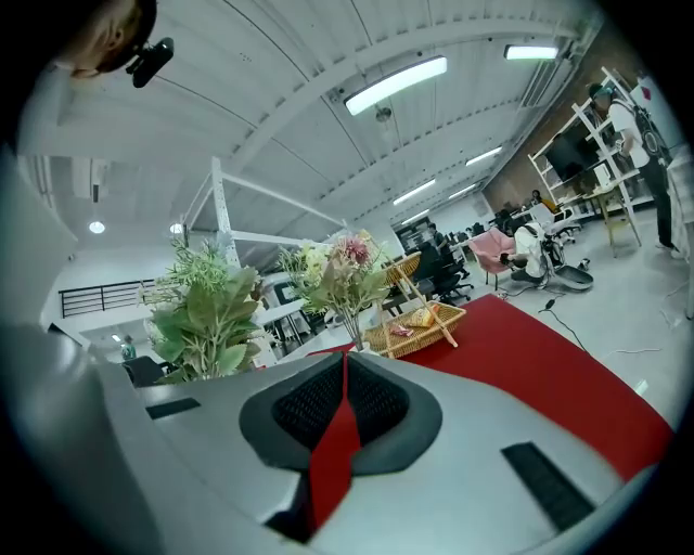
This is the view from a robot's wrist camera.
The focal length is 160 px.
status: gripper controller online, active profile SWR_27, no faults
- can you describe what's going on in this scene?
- this is a fisheye view from a gripper facing a table with a red surface, with leafy plants, flowers and a woven basket on it. behind that is a big bright workspace with a white ceiling, strip lights, desks and chairs. a few people are around, including one standing on the right with a backpack.
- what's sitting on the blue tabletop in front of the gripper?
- the tabletop is actually red, and it has a woven basket and some flowers on it.
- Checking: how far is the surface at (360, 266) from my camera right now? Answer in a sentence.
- It's 0.26 m away.
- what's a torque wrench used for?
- it's used to tighten bolts or nuts to a specific torque.
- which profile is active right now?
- the active profile is SWR_27.
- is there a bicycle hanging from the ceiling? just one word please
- no
